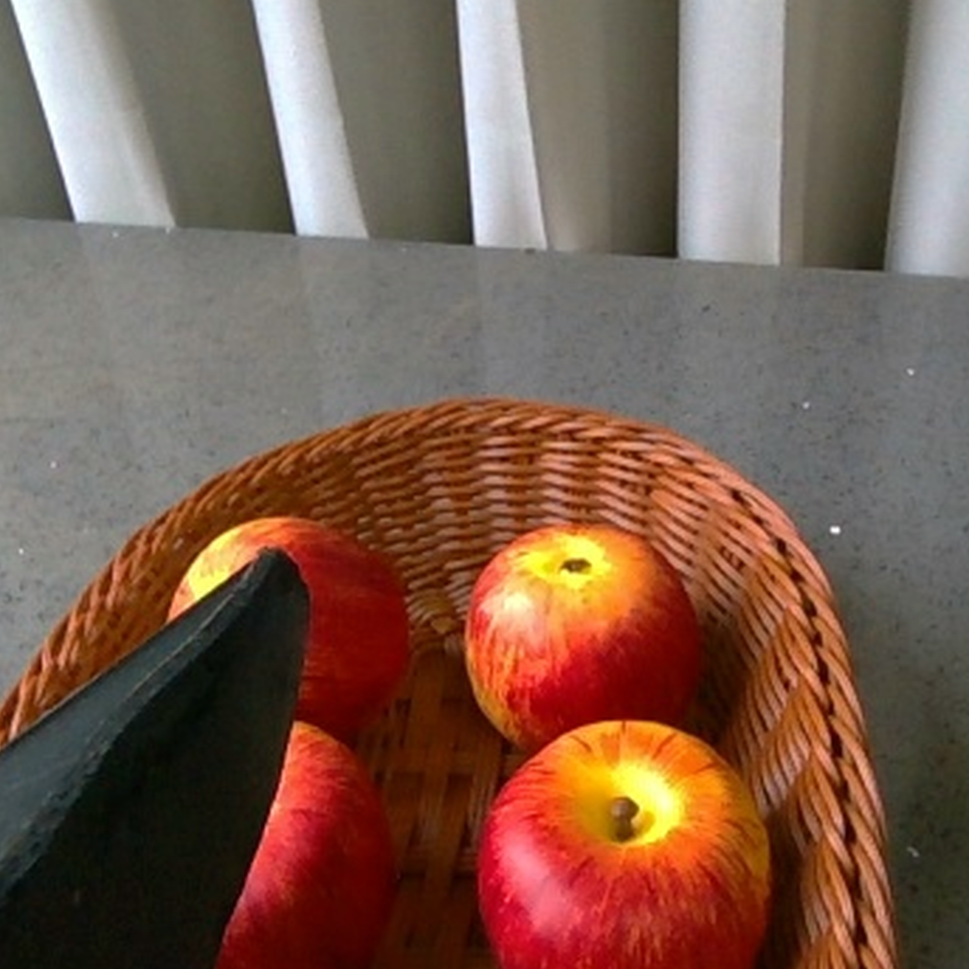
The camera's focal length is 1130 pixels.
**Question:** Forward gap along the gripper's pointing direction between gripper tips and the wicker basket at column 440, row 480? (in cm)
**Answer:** 27 cm

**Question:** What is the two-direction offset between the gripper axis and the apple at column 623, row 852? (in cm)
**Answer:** 1 cm left; 16 cm down

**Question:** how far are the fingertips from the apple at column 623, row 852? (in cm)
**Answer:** 18 cm

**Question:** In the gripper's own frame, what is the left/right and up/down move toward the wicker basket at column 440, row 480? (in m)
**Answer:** 0.09 m left; 0.18 m down

